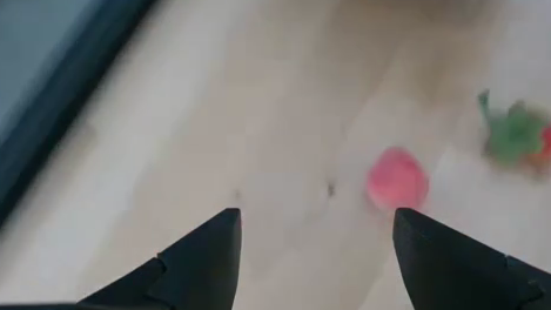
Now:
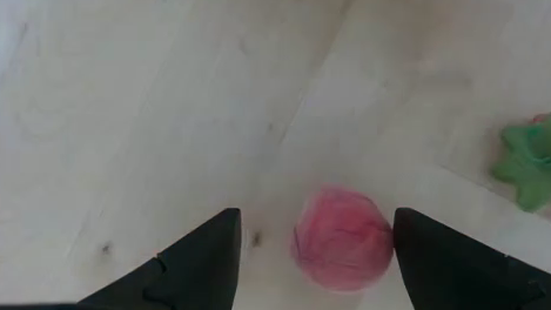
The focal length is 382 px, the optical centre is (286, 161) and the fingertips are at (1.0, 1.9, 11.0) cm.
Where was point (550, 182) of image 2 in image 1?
[519, 147]
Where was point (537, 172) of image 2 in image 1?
[510, 142]
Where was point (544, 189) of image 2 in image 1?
[515, 151]
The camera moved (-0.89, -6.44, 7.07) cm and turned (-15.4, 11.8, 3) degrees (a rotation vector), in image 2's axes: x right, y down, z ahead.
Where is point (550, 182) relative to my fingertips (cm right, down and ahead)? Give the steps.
Match in image 1: (519, 147)
Lens distortion: small
With the camera's turn undone = (519, 147) rotated by (15.4, -11.8, -3) degrees = (426, 37)
Disparity in y = 37 − 182 = -145 px
Pixels from centre = 37 − 161 = -124 px
Depth = (focal length × move down − pixels from centre × move ahead) / disparity = (382 × (-6.44) − (-124) × 7.07) / (-145) = (-2460.08 − (-876.68)) / (-145) = -1583.4 / (-145) = 10.9 cm
Right of the camera = (x − centre x) × depth / focal length = (550 − 286) × 10.9 / 382 = 7.5 cm
Down from the camera = (y − centre y) × depth / focal length = (182 − 161) × 10.9 / 382 = 0.6 cm
Offset = (right, down, depth) − fingertips = (7.5, 0.6, 10.9) − (1.0, 1.9, 11.0) = (6.5, -1.3, -0.1) cm
Between the fingers? no
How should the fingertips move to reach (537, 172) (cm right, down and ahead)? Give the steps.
Match in image 1: (510, 142)
Lens distortion: small
With the camera's turn undone = (510, 142) rotated by (15.4, -11.8, -3) degrees = (419, 32)
Disparity in y = 32 − 172 = -140 px
Pixels from centre = 32 − 161 = -129 px
Depth = (focal length × move down − pixels from centre × move ahead) / disparity = (382 × (-6.44) − (-129) × 7.07) / (-140) = (-2460.08 − (-912.03)) / (-140) = -1548.05 / (-140) = 11.1 cm
Right of the camera = (x − centre x) × depth / focal length = (537 − 286) × 11.1 / 382 = 7.3 cm
Down from the camera = (y − centre y) × depth / focal length = (172 − 161) × 11.1 / 382 = 0.3 cm
Offset = (right, down, depth) − fingertips = (7.3, 0.3, 11.1) − (1.0, 1.9, 11.0) = (6.3, -1.6, 0.1) cm
Between the fingers? no
